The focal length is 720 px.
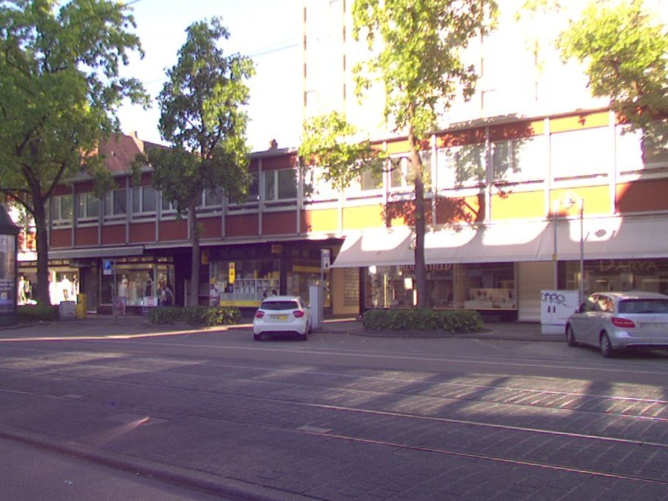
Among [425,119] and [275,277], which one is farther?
[275,277]

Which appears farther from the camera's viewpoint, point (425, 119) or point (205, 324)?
point (205, 324)

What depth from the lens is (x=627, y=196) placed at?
26.9 meters

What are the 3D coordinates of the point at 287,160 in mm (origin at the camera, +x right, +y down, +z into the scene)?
(-2274, -4141, 34437)

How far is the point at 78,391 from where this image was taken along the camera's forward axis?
31.2 feet

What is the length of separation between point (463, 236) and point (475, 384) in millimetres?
19262

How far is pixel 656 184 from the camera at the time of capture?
86.9 feet

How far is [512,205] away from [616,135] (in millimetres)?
4277

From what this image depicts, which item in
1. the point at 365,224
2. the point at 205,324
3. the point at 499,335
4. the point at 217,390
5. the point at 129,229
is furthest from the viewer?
the point at 129,229

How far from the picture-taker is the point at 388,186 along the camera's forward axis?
32.0 m

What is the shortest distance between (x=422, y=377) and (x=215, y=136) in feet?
76.0

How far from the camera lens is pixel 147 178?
38.8 metres

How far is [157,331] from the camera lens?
29.4 m

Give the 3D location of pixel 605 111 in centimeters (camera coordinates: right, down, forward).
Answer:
(958, -480, 2741)

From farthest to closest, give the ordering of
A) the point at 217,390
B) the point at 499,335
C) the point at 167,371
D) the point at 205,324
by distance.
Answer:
the point at 205,324 → the point at 499,335 → the point at 167,371 → the point at 217,390

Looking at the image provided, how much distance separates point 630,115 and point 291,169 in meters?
15.5

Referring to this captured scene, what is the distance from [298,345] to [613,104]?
12692 mm

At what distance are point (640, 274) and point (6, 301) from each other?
27809 mm

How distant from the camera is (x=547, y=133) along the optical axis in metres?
28.4

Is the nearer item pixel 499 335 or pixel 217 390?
pixel 217 390

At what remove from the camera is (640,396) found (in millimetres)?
9848

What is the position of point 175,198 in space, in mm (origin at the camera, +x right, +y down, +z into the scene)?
(-7281, -2304, 32690)

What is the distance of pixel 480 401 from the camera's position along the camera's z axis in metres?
9.23
